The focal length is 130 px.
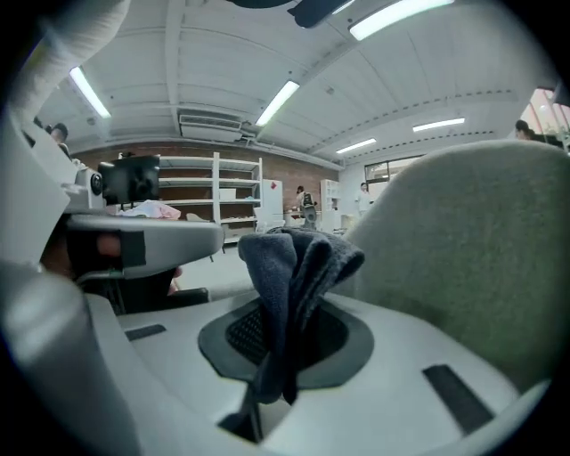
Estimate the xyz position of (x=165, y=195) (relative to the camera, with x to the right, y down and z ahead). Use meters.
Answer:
(-2.890, -0.658, 2.426)

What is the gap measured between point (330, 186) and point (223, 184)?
3714 mm

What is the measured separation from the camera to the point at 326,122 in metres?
2.783

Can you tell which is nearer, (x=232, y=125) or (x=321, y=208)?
(x=232, y=125)

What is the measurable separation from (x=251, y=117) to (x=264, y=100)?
619 millimetres

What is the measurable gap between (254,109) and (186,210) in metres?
2.730

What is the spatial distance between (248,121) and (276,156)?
138.1 centimetres

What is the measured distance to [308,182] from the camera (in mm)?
4563

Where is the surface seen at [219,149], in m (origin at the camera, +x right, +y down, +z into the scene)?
(-1.805, -1.918, 2.967)

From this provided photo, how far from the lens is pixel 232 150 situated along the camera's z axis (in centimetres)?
314.1

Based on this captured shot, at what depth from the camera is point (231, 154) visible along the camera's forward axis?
3130 mm

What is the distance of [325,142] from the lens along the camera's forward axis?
364.8cm

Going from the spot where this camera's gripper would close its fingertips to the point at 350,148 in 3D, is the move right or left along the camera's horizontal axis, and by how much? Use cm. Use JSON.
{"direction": "right", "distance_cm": 170.4}

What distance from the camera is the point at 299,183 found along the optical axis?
436.3 cm

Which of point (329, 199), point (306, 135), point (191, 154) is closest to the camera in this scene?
point (191, 154)

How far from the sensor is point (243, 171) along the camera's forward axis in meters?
3.306

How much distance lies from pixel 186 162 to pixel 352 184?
5451 millimetres

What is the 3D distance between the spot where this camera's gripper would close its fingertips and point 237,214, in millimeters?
3465

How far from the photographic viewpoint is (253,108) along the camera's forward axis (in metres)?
2.241

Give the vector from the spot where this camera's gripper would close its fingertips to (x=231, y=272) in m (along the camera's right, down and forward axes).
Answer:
(-0.749, 0.569, 1.490)

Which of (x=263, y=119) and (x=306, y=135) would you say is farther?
(x=306, y=135)

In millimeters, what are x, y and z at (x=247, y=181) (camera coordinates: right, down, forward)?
(-970, -969, 2903)

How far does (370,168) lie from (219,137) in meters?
5.070

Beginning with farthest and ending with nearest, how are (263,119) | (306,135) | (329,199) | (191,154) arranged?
(329,199)
(306,135)
(191,154)
(263,119)

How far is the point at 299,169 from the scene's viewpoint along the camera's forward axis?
4.322 meters

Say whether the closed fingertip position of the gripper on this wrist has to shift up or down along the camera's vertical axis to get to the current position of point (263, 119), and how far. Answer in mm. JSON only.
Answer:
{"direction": "up", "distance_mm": 2044}

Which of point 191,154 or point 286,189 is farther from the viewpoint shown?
point 286,189
